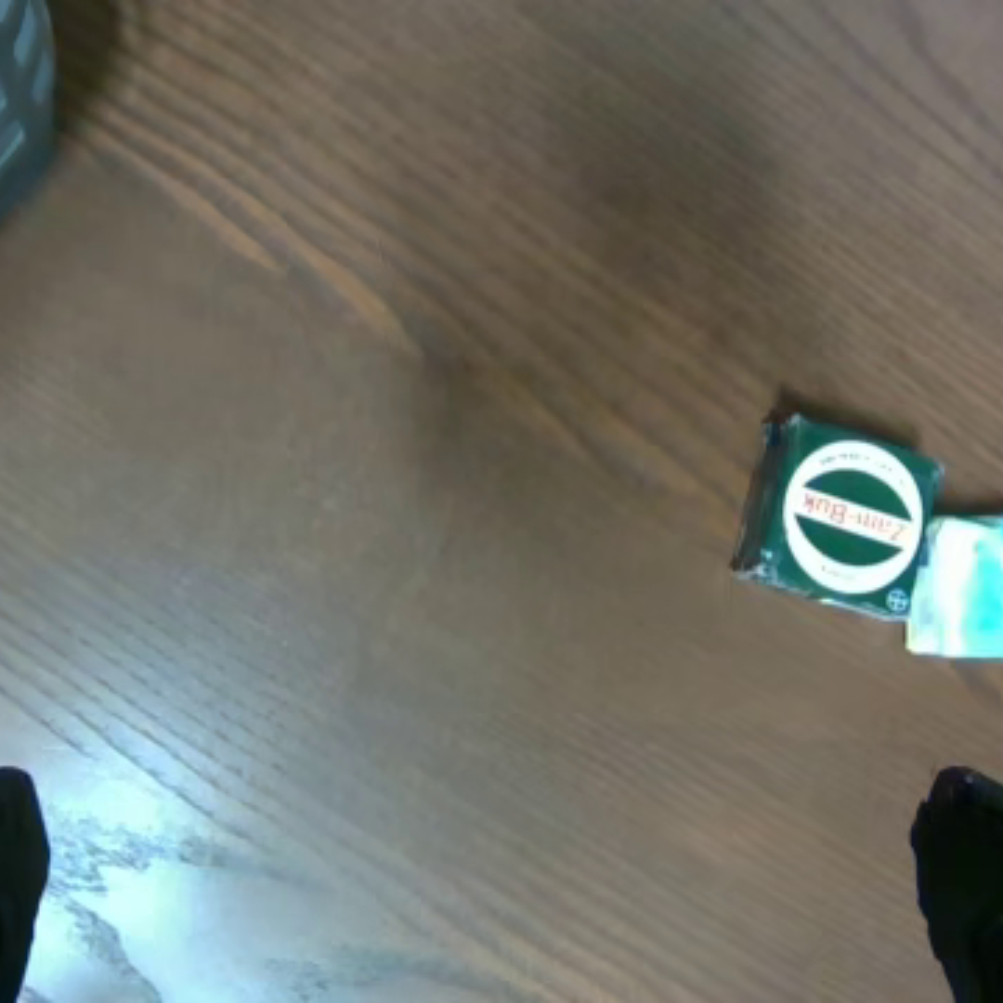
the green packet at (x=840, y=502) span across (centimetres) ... 6
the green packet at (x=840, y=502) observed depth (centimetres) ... 33
